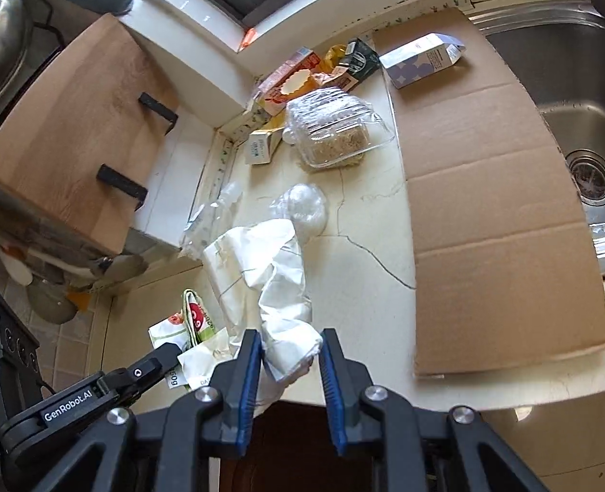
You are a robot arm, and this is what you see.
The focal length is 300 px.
### What distance is the spot at pixel (299, 385) from the camera at?
A: 27.1 cm
B: 14.9 cm
C: 49.3 cm
A

### Ranking the spot at pixel (275, 104) and the spot at pixel (442, 277) by distance from the camera, which comes out farther?
A: the spot at pixel (442, 277)
B: the spot at pixel (275, 104)
B

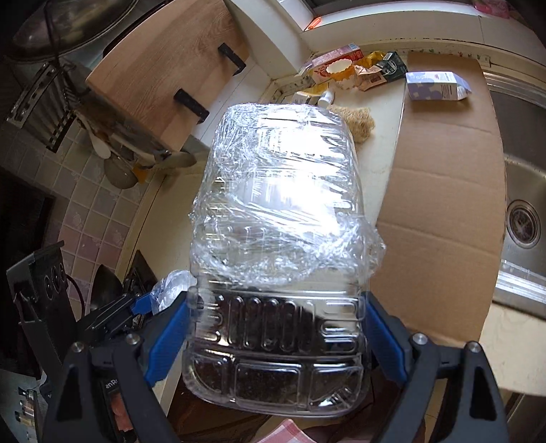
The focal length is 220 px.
### What distance is the spot at pixel (249, 265) from the camera at?
A: 5.8 cm
B: 9.7 cm
C: 27.1 cm
D: 16.2 cm
B

